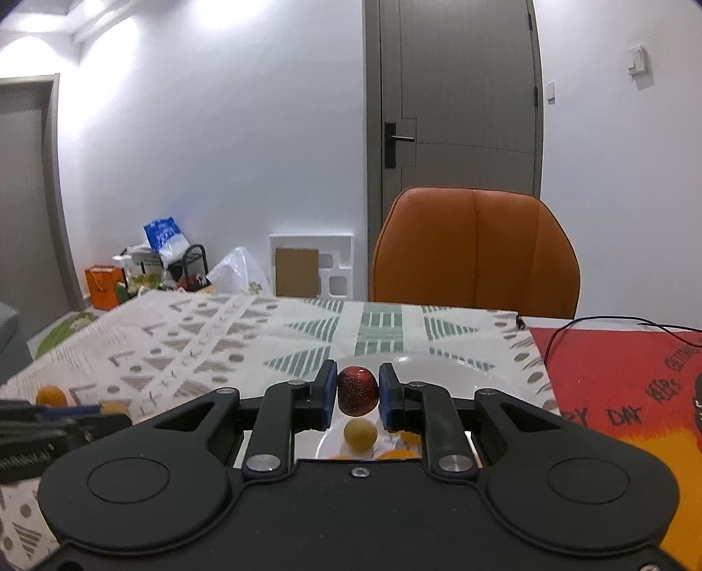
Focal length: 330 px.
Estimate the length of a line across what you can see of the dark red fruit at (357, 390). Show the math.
Real size ≈ 2.0 cm
Edges: (356, 366), (360, 416)
Size in pixels = sqrt((360 - 356)^2 + (416 - 366)^2) = 50 px
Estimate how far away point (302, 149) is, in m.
1.568
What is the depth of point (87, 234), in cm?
199.0
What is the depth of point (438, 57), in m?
1.282
